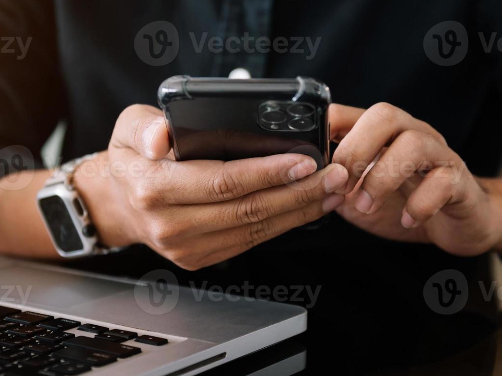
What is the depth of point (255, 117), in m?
0.417
